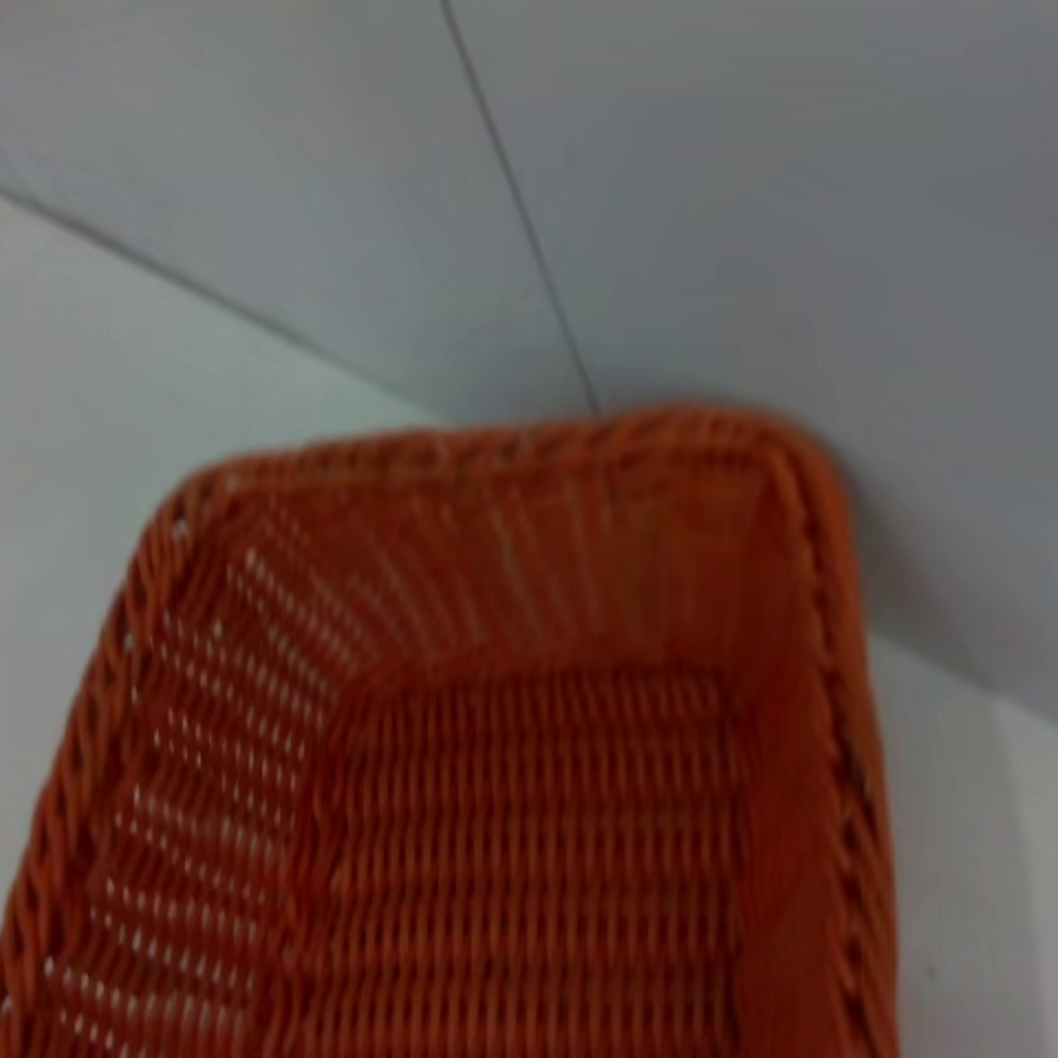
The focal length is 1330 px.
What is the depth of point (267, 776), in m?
0.383
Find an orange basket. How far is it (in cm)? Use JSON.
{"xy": [472, 748], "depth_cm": 39.4}
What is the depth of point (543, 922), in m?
0.356
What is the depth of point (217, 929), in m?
0.358
